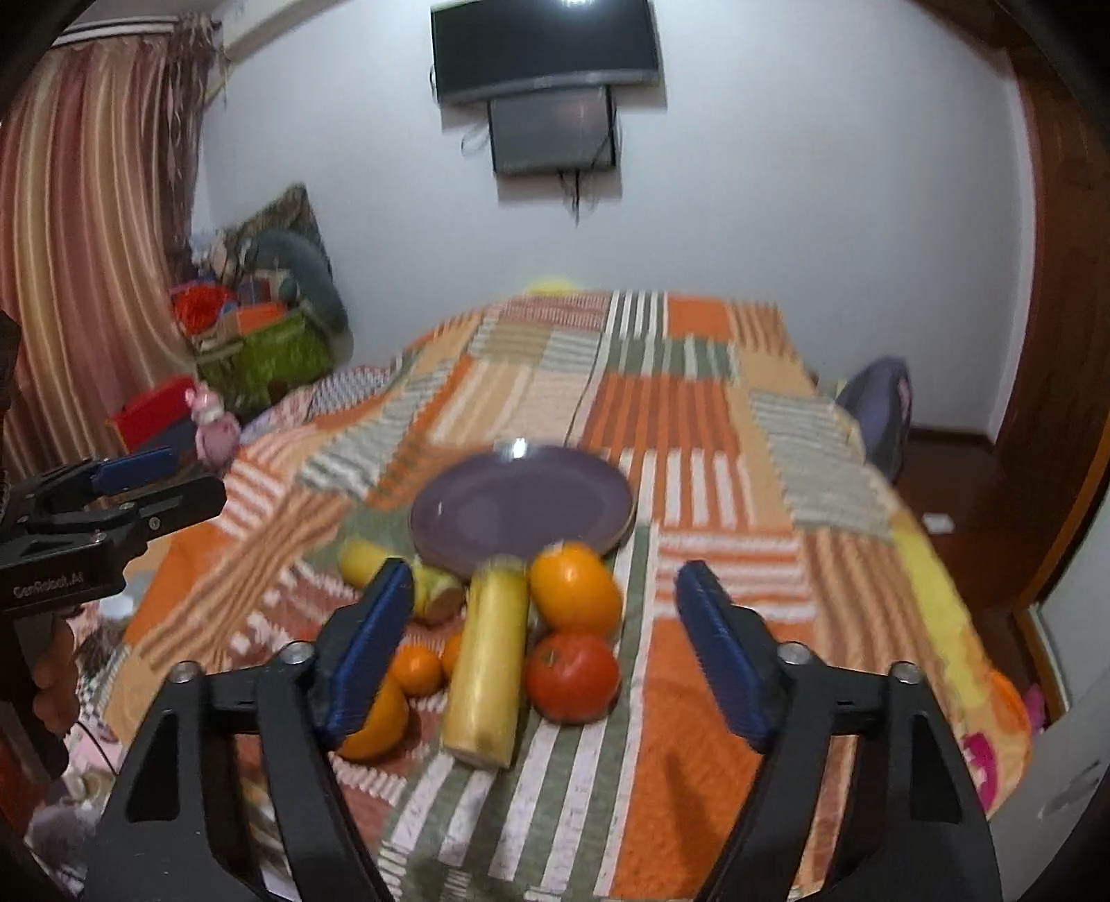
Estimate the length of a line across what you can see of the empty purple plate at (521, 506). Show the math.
Physical span ≈ 19.3 cm
Edges: (409, 523), (629, 485)
Apparent span = √((629 - 409)² + (523 - 485)²) = 223 px
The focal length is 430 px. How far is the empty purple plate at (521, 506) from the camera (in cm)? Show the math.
Distance from the camera = focal length · physical span / apparent span = 430 · 19.3 / 223 = 37.2 cm
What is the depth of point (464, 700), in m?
0.177
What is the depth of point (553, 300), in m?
0.743
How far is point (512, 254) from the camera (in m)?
1.360
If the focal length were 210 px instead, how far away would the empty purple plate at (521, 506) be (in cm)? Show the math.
Distance from the camera = focal length · physical span / apparent span = 210 · 19.3 / 223 = 18.2 cm
